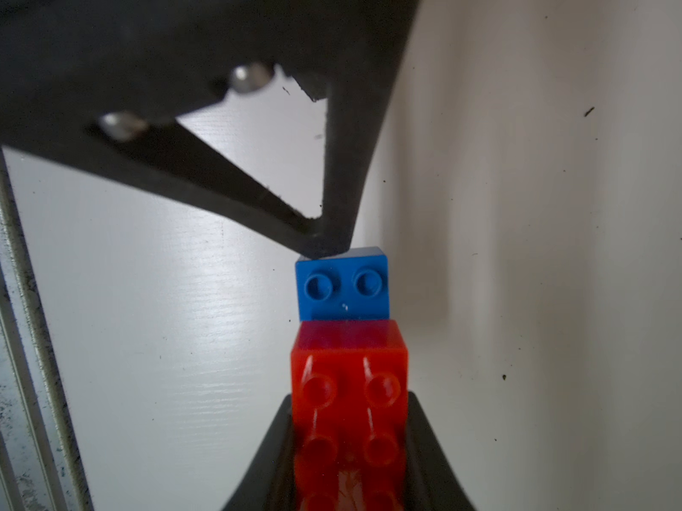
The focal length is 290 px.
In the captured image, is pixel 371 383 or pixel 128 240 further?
pixel 128 240

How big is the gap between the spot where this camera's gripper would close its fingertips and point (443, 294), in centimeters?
12.9

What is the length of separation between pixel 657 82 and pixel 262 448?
29.1 centimetres

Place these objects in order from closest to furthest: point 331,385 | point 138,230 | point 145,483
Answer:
point 331,385, point 138,230, point 145,483

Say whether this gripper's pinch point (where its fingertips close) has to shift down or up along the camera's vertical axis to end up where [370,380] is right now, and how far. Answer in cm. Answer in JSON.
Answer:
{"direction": "up", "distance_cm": 2.0}

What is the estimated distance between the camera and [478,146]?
183mm

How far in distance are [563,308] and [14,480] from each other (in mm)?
418

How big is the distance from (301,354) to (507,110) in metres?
0.191

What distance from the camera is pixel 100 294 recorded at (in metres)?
0.191

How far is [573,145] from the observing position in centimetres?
18.6

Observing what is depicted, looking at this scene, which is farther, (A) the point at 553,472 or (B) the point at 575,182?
(A) the point at 553,472

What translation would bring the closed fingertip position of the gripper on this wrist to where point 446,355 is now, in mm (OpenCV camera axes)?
(77, 19, 115)

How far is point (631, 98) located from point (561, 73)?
51 mm

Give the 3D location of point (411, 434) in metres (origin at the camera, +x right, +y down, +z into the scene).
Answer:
(0.019, 0.045, 0.078)

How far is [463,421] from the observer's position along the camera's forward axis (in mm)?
222

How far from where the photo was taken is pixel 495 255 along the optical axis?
19.8 centimetres

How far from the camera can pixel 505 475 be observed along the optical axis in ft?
0.767

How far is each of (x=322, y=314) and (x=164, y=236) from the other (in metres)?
0.146

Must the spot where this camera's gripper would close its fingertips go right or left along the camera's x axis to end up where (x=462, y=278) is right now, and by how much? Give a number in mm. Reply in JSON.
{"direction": "right", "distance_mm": 84}

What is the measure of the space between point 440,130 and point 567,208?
0.339 ft

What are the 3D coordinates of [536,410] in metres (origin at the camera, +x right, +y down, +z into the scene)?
(0.153, 0.113, 0.224)

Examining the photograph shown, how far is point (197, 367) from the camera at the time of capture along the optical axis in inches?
8.01

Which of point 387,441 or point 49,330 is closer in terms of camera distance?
point 387,441

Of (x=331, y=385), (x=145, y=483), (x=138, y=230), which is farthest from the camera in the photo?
(x=145, y=483)

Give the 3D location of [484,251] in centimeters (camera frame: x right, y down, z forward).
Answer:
(9.9, -0.2, 19.7)

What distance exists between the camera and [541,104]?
0.592 ft

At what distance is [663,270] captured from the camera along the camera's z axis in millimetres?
207
